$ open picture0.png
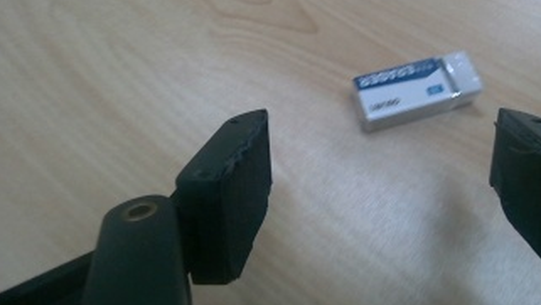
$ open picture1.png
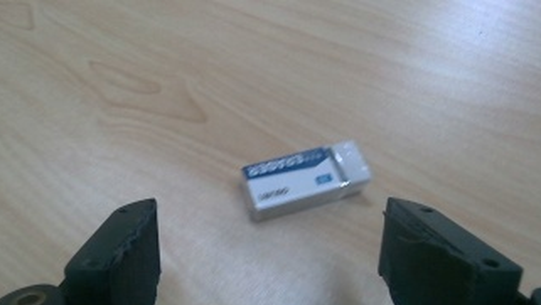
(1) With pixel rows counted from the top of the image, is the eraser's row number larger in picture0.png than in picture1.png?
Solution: no
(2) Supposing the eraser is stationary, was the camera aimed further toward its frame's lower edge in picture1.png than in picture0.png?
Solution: no
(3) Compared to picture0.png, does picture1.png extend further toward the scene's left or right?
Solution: right
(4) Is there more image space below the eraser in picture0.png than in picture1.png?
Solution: yes
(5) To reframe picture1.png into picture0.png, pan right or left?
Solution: left
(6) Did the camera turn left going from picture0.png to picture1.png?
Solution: no
